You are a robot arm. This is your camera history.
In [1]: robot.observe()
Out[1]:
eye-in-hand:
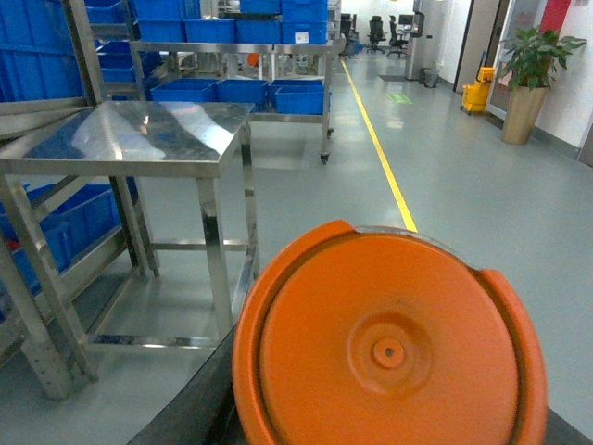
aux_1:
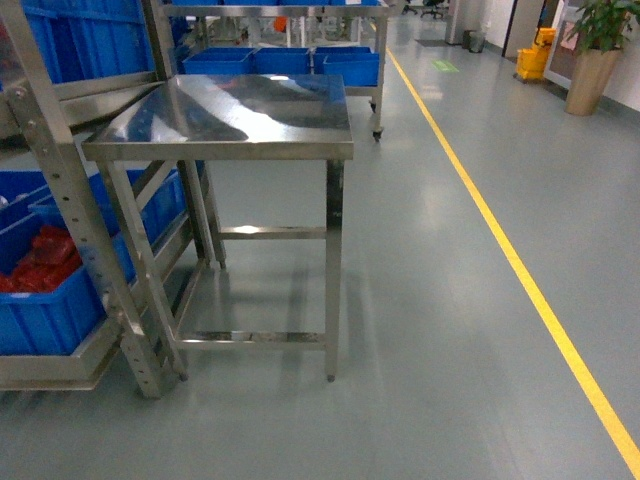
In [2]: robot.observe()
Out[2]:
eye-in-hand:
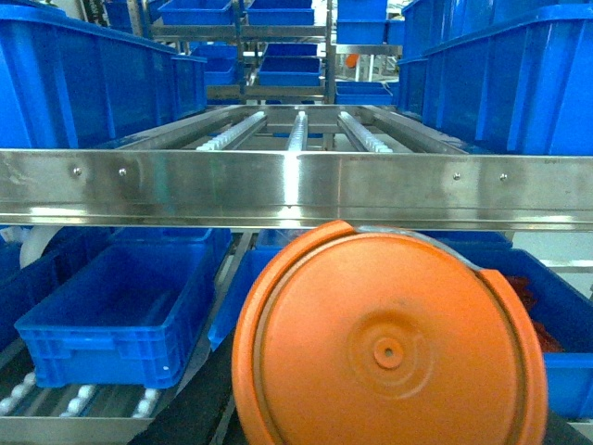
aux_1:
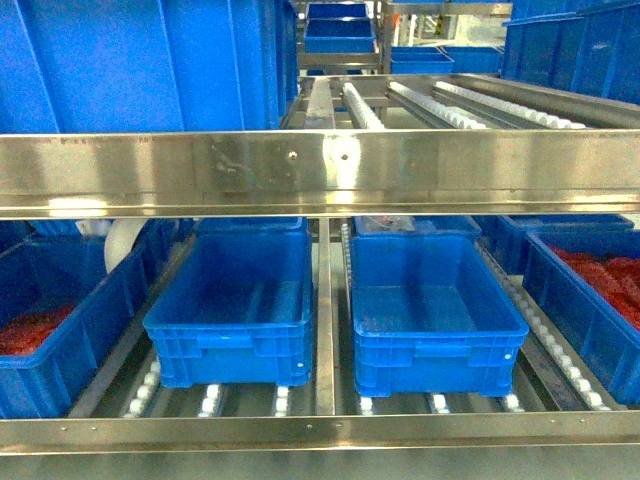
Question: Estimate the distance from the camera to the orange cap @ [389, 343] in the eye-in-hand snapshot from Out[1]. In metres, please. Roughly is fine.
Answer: Looks like 0.07 metres.

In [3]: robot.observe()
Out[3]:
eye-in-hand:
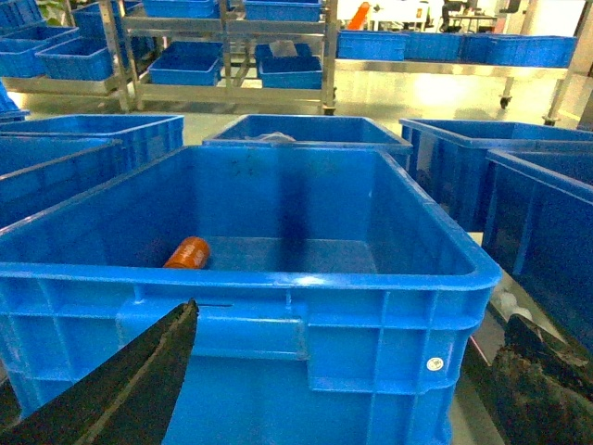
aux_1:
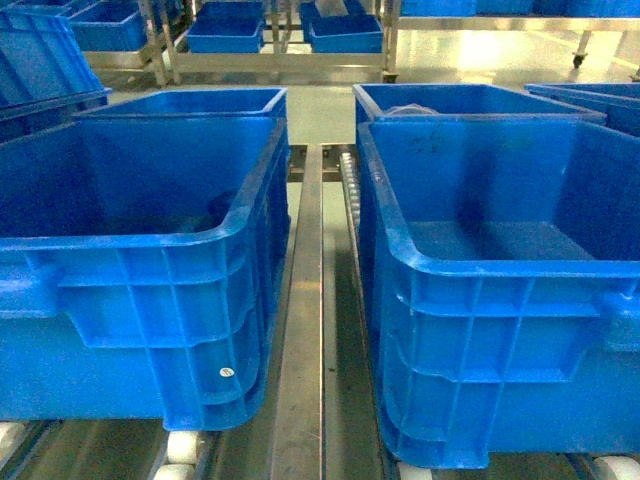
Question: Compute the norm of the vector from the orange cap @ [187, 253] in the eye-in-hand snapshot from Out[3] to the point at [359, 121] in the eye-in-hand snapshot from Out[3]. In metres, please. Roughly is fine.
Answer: I'd say 0.69 metres.

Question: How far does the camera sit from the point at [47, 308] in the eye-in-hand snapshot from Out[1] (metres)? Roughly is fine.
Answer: Roughly 1.20 metres.

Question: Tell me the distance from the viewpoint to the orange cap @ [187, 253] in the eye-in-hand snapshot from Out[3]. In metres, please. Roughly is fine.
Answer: It's about 0.49 metres away.

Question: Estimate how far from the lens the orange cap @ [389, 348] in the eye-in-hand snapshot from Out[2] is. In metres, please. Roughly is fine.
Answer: Looks like 0.07 metres.

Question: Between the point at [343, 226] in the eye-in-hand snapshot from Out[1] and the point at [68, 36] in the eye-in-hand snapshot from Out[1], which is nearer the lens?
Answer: The closer one is the point at [343, 226] in the eye-in-hand snapshot from Out[1].

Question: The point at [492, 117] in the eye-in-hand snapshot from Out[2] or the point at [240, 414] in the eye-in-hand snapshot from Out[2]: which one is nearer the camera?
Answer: the point at [240, 414] in the eye-in-hand snapshot from Out[2]

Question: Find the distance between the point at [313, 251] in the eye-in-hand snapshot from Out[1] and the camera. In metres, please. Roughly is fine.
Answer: The camera is 0.07 metres from the point at [313, 251] in the eye-in-hand snapshot from Out[1].

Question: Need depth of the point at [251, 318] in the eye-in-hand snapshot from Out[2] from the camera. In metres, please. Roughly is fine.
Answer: Around 0.07 metres.

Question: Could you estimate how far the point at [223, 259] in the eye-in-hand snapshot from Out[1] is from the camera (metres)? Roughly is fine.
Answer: The camera is 0.98 metres from the point at [223, 259] in the eye-in-hand snapshot from Out[1].

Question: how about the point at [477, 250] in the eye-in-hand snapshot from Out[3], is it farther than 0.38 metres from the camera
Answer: no

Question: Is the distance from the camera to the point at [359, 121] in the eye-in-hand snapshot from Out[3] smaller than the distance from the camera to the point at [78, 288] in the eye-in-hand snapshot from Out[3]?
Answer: no

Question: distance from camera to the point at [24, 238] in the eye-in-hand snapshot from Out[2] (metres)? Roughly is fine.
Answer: Approximately 1.14 metres.

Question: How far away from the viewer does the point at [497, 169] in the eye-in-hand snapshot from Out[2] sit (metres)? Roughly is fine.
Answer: Maybe 0.44 metres.

